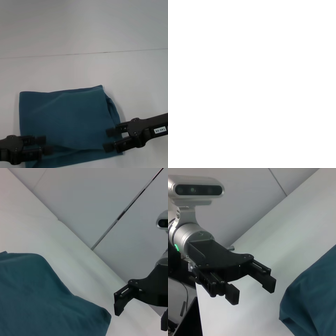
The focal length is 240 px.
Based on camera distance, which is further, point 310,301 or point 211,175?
point 211,175

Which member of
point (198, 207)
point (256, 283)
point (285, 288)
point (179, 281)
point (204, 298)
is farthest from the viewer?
point (179, 281)

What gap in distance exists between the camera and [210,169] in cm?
75.7

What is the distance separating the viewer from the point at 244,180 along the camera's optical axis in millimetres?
797

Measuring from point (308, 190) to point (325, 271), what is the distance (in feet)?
1.27

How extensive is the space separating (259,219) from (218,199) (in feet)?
0.53

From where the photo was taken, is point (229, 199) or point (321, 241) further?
point (229, 199)

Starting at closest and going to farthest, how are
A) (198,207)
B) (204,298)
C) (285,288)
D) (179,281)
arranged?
(285,288), (204,298), (198,207), (179,281)

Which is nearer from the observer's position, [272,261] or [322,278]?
[322,278]

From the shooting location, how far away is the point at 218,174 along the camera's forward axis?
0.77 metres

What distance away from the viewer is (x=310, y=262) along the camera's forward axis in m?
0.47

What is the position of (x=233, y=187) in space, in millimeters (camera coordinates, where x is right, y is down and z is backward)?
(-61, -215, -797)

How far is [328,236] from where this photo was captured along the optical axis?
0.49 m

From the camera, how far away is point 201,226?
0.83m

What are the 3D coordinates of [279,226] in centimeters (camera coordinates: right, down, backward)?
(7.8, -7.3, -68.2)

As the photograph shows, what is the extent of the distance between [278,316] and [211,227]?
49.2cm

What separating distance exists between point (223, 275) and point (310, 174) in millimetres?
646

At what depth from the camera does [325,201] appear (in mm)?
612

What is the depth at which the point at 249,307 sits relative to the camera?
19.92 inches

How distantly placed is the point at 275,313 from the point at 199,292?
14.02 inches

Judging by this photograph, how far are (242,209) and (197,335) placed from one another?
1.440 ft

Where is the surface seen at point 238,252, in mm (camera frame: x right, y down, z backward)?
(-43, 0, -751)

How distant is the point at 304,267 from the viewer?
1.545 feet
